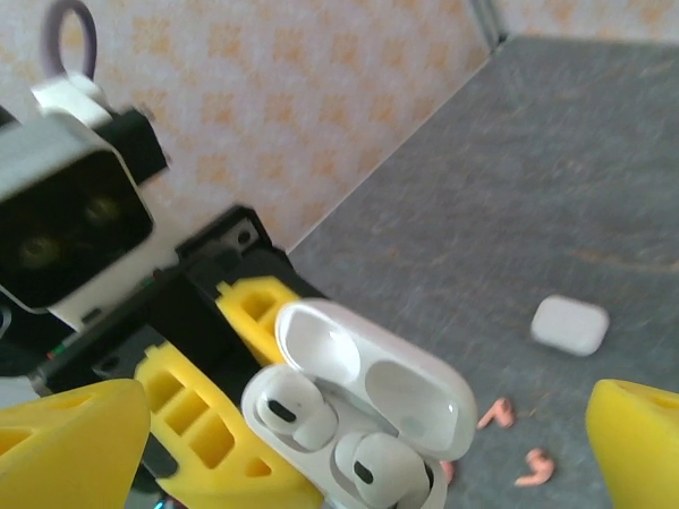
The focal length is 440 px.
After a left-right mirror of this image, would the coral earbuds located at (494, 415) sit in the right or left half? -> left
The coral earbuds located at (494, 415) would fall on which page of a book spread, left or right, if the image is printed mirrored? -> left
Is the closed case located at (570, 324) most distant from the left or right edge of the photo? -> left
